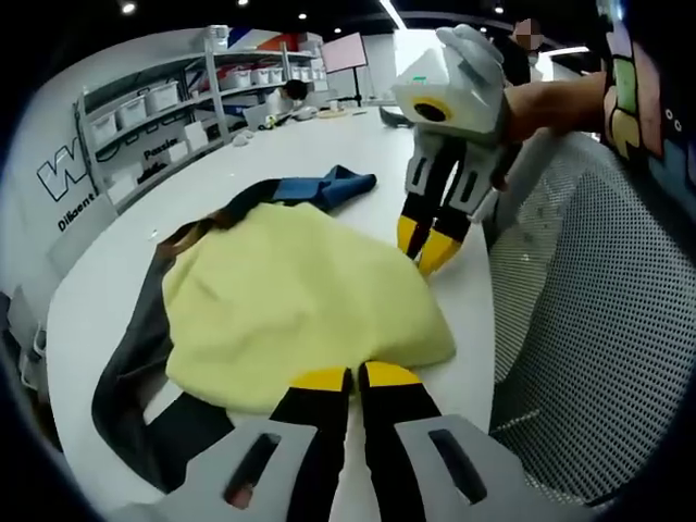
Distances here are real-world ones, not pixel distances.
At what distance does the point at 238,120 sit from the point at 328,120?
2.671 metres

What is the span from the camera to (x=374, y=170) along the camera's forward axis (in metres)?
0.418

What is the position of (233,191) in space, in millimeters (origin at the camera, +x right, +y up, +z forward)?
(-257, 146, 432)

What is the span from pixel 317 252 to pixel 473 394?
173mm

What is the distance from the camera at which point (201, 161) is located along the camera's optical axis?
2.835ft

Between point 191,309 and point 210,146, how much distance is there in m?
2.550

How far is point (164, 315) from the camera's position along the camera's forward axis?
18.5 cm

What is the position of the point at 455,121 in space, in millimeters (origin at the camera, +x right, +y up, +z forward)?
(69, 94, 124)

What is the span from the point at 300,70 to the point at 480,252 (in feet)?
15.040

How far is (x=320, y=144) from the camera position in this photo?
0.645 m

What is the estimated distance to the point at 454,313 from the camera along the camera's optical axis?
0.572 ft

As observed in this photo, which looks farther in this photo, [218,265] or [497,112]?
[218,265]

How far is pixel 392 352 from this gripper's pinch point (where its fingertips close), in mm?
27

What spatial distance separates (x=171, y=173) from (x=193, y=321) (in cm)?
266.7

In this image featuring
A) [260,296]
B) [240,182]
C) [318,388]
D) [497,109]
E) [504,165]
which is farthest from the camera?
[240,182]

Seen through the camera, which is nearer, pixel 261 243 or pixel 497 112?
pixel 497 112

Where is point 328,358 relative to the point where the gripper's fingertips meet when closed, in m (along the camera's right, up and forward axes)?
(-0.013, -0.011, 0.011)

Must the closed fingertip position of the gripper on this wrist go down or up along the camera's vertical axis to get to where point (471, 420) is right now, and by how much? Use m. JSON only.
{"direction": "down", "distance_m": 0.055}

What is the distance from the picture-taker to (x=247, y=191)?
308 mm

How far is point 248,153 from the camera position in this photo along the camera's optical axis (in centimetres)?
71.4

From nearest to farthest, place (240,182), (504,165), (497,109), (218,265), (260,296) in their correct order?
(497,109), (504,165), (260,296), (218,265), (240,182)

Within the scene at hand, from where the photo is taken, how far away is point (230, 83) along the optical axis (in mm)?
2039

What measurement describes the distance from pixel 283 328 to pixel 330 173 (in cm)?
28.0

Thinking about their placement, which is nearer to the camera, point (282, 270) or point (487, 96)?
point (487, 96)

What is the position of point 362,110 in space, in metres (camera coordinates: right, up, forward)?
(0.067, 1.045, 1.369)

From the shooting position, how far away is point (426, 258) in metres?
0.184

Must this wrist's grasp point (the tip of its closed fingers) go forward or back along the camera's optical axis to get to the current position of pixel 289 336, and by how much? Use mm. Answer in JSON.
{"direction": "forward", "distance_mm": 30}
